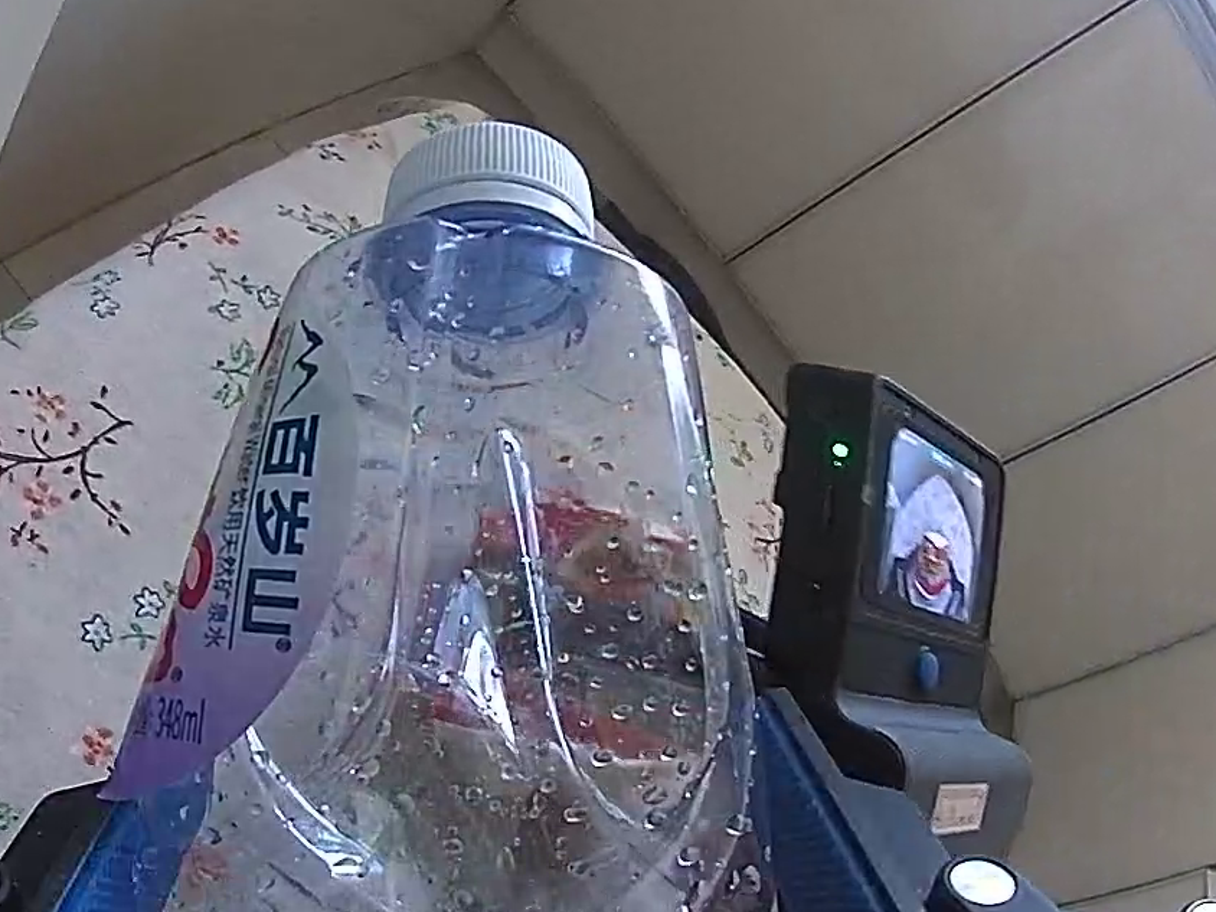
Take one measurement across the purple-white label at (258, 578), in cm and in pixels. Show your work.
Physical size ≈ 4.8 cm
Edge pixels: (189, 775), (339, 350)
Size in the image = sqrt((339 - 189)^2 + (775 - 350)^2) = 451 px
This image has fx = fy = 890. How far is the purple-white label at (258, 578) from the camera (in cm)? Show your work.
Distance from the camera = focal length * physical size / size in the image = 890 * 4.8 / 451 = 9.5 cm
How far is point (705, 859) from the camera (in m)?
0.09
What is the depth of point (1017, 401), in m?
0.91
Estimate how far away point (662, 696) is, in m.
0.09
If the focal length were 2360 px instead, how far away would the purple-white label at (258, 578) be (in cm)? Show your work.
Distance from the camera = focal length * physical size / size in the image = 2360 * 4.8 / 451 = 25.1 cm
